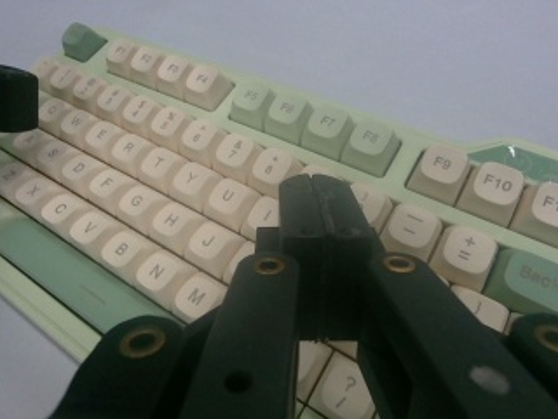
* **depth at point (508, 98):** 7.8 inches.
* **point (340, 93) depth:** 8.6 inches.
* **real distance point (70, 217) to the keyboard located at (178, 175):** 1.8 inches.
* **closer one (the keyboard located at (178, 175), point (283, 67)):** The keyboard located at (178, 175).
